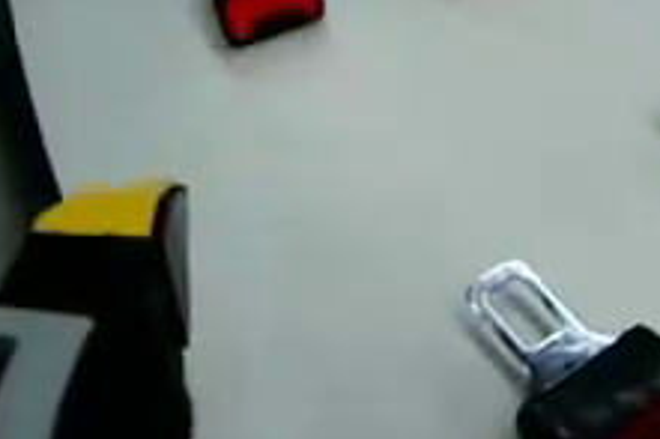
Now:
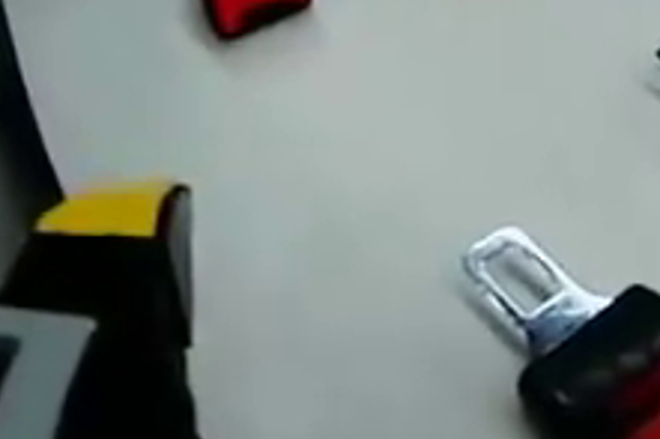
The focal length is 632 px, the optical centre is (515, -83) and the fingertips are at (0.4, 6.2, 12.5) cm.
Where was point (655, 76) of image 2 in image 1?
out of view
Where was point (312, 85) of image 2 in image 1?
[321, 99]
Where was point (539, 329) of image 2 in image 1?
[540, 364]
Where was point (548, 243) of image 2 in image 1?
[551, 278]
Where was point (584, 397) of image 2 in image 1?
[584, 432]
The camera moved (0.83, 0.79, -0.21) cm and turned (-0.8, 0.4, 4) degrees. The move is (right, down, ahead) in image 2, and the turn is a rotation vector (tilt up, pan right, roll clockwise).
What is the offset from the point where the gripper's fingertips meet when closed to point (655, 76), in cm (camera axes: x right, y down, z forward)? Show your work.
In image 1: out of view, so can't triangulate
Depth by eye ~ 24.6 cm
Right of the camera ~ 5.7 cm
Down from the camera ~ 6.4 cm
Offset = (right, down, depth) - fingertips = (5.7, 6.4, 24.6) - (0.4, 6.2, 12.5) = (5.3, 0.2, 12.1) cm
Between the fingers? no
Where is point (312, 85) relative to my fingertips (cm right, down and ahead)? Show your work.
In image 1: (321, 99)
Lens distortion: too large to triangulate
Depth by eye ~ 24.6 cm
Right of the camera ~ -8.4 cm
Down from the camera ~ 7.0 cm
Offset = (right, down, depth) - fingertips = (-8.4, 7.0, 24.6) - (0.4, 6.2, 12.5) = (-8.8, 0.8, 12.1) cm
Between the fingers? no
